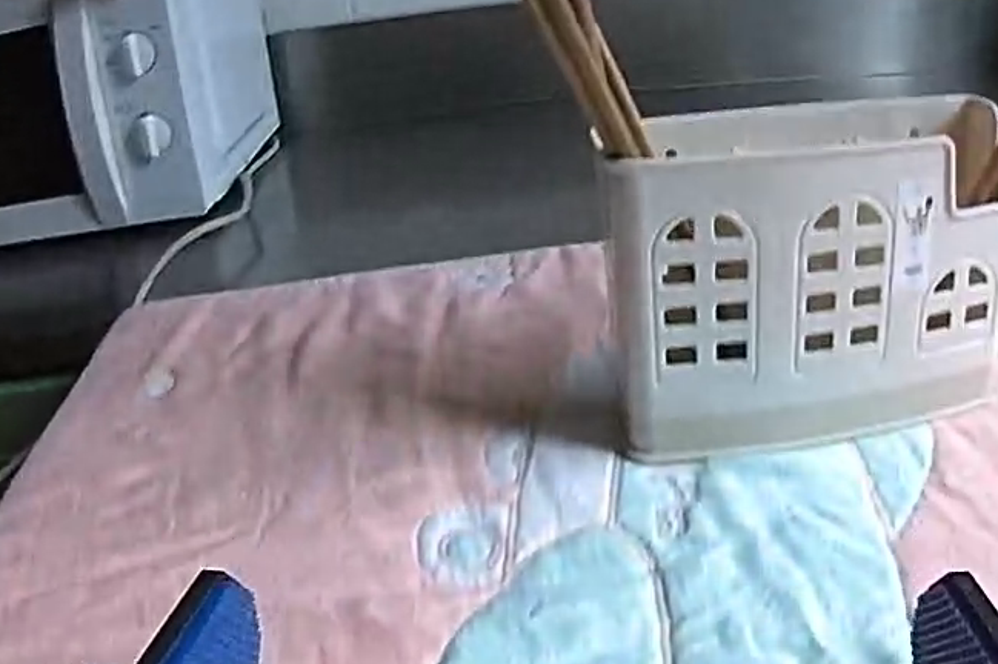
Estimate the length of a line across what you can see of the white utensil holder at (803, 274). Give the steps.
Physical size ≈ 15.8 cm
Edge pixels: (801, 107), (833, 441)
Size in the image = √((833 - 801)² + (441 - 107)²) = 336 px
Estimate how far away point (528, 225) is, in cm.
75.2
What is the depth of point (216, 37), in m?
0.838
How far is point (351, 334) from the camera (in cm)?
57.2
